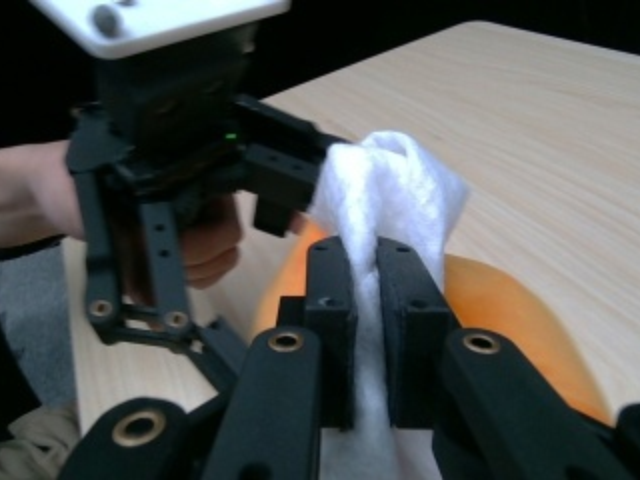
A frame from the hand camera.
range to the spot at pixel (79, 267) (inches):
13.8
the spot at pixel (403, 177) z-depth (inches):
4.8
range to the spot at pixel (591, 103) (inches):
16.1
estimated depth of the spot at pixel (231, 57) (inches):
5.5
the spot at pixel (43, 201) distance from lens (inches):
8.2
